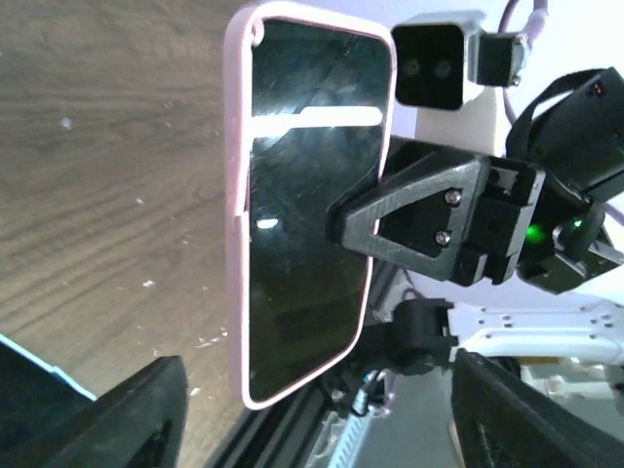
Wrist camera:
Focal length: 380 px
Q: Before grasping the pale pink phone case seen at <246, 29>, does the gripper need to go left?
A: Yes.
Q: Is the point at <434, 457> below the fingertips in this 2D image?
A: Yes.
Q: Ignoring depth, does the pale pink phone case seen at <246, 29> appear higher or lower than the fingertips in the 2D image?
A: Higher.
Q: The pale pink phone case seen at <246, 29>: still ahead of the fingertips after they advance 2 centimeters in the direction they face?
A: Yes.
